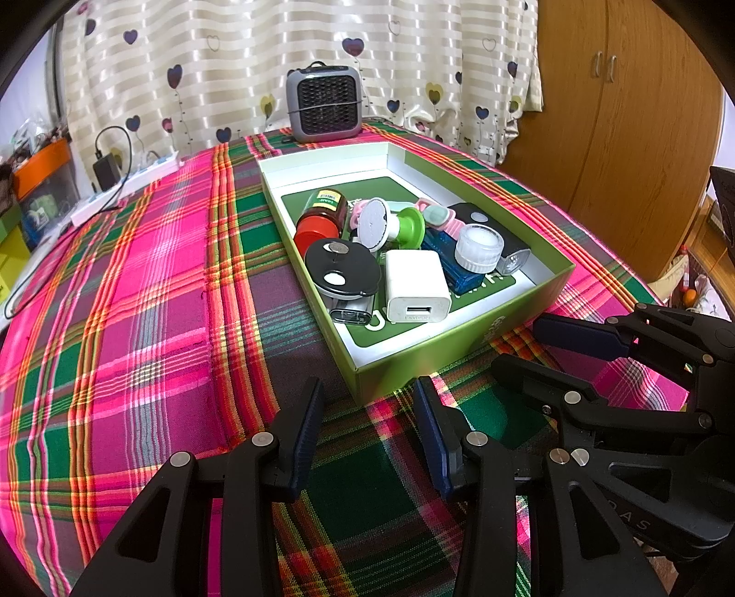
Could you estimate how far the plaid cloth seen at 137,321 is from the camera in centimeters?
approximately 15.3 cm
Camera distance of point 172,179 in centimeters?
approximately 33.9 cm
Tell me if point 217,186 is farther away than point 152,296. Reply YES or NO.
YES
What's the depth to point 177,374 in centimeters?
approximately 12.9 cm
What is the true 3D distance from the plaid cloth seen at 137,321 to point 172,179 in centimeters?
approximately 32.4 cm
What's the camera depth reading for point 247,211 in centimeters?
approximately 24.1 cm
